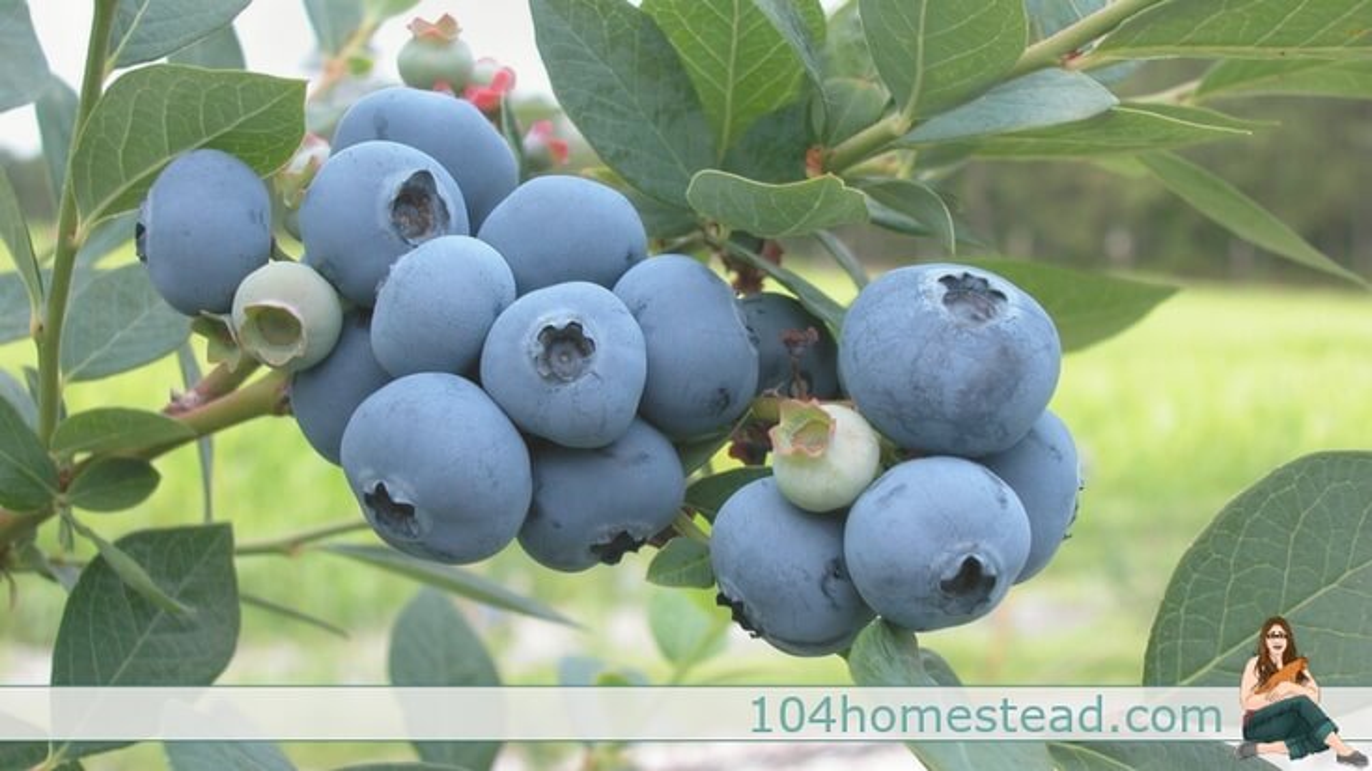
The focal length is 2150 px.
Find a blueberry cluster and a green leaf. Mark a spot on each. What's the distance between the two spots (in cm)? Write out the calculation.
Blueberry cluster: pixel (624, 372), depth ≈ 18.1 cm
Green leaf: pixel (1117, 133), depth ≈ 20.0 cm
Offset in the image plane ≈ 5.1 cm
Depth offset = 20.0 − 18.1 = 1.9 cm
Total distance = √(offset in the image plane² + depth offset²) = √(5.1² + 1.9²) = 5.4 cm
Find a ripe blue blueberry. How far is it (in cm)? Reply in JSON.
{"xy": [949, 359], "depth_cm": 17.8}
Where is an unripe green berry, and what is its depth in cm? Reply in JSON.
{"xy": [822, 454], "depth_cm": 17.8}
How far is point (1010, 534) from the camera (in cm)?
17.7
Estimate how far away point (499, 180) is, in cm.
20.2
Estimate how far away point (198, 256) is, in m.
0.189
